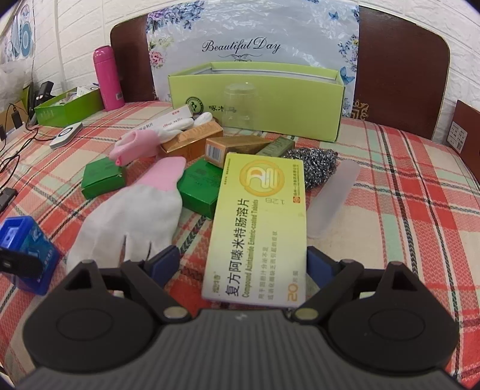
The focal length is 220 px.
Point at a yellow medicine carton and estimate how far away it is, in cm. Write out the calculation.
Pixel: (257, 251)
Edges: (213, 225), (306, 235)
Size in pixels = sqrt((306 - 213)^2 + (235 - 225)^2) = 94 px
Real size: about 6.5 cm
Distance from the camera = focal length * real size / size in pixels = 220 * 6.5 / 94 = 15.2 cm
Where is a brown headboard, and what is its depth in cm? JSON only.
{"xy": [404, 60], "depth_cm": 28.5}
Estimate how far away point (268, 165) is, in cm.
17.8
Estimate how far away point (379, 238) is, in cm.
17.8
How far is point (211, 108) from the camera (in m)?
0.34
